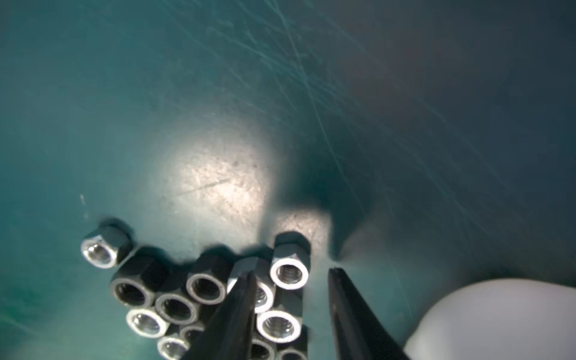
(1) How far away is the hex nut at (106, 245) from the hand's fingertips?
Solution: About 9.5 cm.
